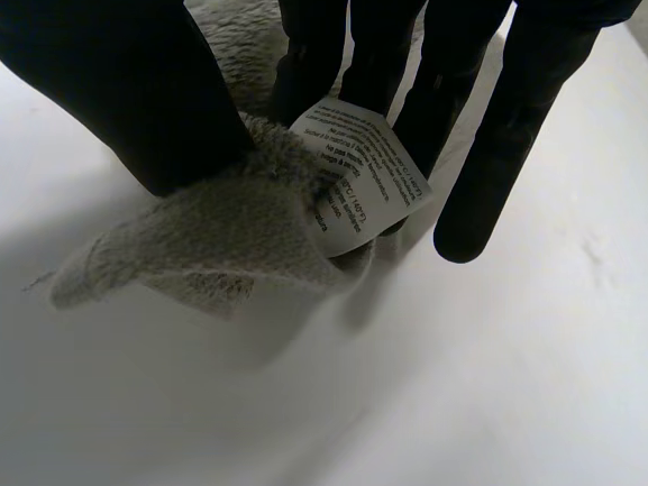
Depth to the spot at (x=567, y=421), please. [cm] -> Maybe 23.0 cm.
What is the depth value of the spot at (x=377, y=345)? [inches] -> It's roughly 7.7 in from the lens.
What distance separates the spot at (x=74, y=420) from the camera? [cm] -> It's about 14.4 cm away.
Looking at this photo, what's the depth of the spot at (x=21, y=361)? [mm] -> Maybe 143 mm.
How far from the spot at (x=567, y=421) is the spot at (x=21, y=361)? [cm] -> I get 24.9 cm.
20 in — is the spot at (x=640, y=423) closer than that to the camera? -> yes
